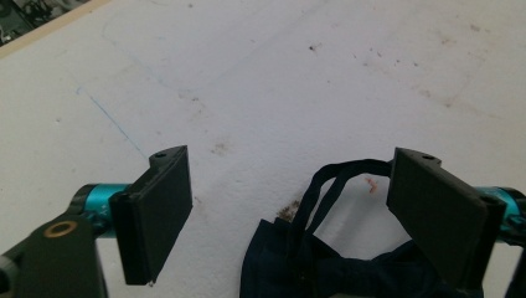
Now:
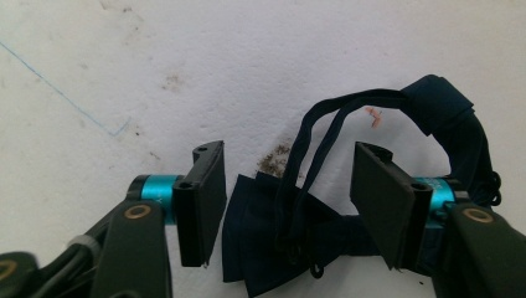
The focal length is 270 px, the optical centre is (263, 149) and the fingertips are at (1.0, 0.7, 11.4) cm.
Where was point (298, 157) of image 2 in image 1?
[307, 203]
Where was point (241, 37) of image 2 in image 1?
[272, 122]
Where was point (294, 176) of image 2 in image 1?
[303, 217]
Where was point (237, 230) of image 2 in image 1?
[255, 263]
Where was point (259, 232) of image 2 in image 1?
[274, 265]
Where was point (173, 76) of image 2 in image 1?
[220, 144]
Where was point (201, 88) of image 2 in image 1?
[240, 154]
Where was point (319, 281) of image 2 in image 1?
out of view
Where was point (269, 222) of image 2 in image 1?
[282, 255]
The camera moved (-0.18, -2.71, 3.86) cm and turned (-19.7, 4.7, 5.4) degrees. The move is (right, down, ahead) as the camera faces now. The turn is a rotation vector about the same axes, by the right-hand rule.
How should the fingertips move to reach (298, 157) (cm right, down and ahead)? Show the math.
Same point in image 1: (307, 203)
Lens distortion: small
With the camera's turn undone = (307, 203) rotated by (19.7, -4.7, -5.4) degrees = (285, 106)
Disparity in y = 106 - 157 = -51 px
Pixels from centre = 106 - 149 = -43 px
Depth = (focal length * move down - pixels from centre * move ahead) / disparity = (270 * (-2.71) - (-43) * 3.86) / (-51) = (-731.7 - (-165.98)) / (-51) = -565.72 / (-51) = 11.1 cm
Right of the camera = (x - centre x) * depth / focal length = (298 - 263) * 11.1 / 270 = 1.4 cm
Down from the camera = (y - centre y) * depth / focal length = (157 - 149) * 11.1 / 270 = 0.3 cm
From the fingertips = (right, down, depth) - fingertips = (1.4, 0.3, 11.1) - (1.0, 0.7, 11.4) = (0.4, -0.4, -0.3) cm
Would closing now pinch that exact spot? yes
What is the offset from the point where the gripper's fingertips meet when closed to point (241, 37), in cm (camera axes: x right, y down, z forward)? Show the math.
Same point in image 1: (272, 122)
Lens distortion: small
With the camera's turn undone = (272, 122) rotated by (19.7, -4.7, -5.4) degrees = (242, 21)
Disparity in y = 21 - 37 = -16 px
Pixels from centre = 21 - 149 = -128 px
Depth = (focal length * move down - pixels from centre * move ahead) / disparity = (270 * (-2.71) - (-128) * 3.86) / (-16) = (-731.7 - (-494.08)) / (-16) = -237.62 / (-16) = 14.9 cm
Right of the camera = (x - centre x) * depth / focal length = (241 - 263) * 14.9 / 270 = -1.2 cm
Down from the camera = (y - centre y) * depth / focal length = (37 - 149) * 14.9 / 270 = -6.2 cm
From the fingertips = (right, down, depth) - fingertips = (-1.2, -6.2, 14.9) - (1.0, 0.7, 11.4) = (-2.2, -6.9, 3.5) cm
Would closing now pinch that exact spot? no
